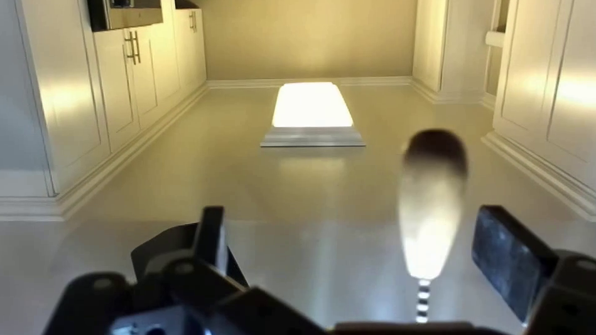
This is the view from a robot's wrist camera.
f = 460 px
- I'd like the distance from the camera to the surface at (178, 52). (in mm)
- 3289 mm
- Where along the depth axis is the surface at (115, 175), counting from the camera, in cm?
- 202.3 cm
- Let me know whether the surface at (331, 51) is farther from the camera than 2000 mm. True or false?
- true
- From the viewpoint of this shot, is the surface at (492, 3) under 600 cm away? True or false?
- true
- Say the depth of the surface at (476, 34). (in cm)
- 338.9 cm
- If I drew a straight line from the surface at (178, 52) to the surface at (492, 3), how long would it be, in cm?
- 221.7 cm
